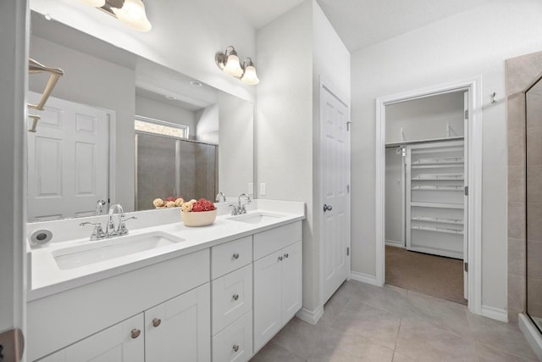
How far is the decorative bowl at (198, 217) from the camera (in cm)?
146.0
